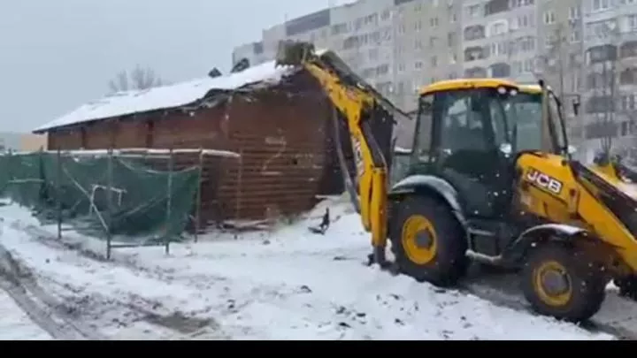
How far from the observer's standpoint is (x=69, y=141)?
24422 millimetres

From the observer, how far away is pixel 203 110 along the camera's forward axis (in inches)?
621

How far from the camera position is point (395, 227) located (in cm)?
941

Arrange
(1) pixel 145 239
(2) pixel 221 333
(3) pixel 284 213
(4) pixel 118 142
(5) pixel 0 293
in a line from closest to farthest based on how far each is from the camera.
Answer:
(2) pixel 221 333, (5) pixel 0 293, (1) pixel 145 239, (3) pixel 284 213, (4) pixel 118 142

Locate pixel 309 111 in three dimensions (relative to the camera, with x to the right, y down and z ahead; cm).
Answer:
(-22, -159, 1684)

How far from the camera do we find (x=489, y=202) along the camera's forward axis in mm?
8336

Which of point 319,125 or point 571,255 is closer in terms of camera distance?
point 571,255

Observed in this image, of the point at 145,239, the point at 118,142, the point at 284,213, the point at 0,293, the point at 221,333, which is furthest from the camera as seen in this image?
the point at 118,142

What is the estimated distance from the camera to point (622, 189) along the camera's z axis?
7.33m

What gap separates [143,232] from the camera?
12227 mm

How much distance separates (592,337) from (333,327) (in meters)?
2.40

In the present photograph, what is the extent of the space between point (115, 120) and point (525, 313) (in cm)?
1433

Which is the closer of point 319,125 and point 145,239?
point 145,239

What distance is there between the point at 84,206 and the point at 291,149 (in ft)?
15.9

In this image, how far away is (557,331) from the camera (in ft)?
22.3

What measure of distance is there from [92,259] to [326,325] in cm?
546

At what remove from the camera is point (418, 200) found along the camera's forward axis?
30.0 feet

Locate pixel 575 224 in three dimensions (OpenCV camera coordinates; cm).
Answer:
(269, 47, 743)

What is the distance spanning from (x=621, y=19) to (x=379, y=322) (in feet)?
127

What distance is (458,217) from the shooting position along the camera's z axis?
28.1 feet

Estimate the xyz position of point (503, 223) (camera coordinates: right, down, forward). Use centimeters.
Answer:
(215, 51, 823)

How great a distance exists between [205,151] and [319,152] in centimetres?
355

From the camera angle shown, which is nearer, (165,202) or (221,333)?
(221,333)
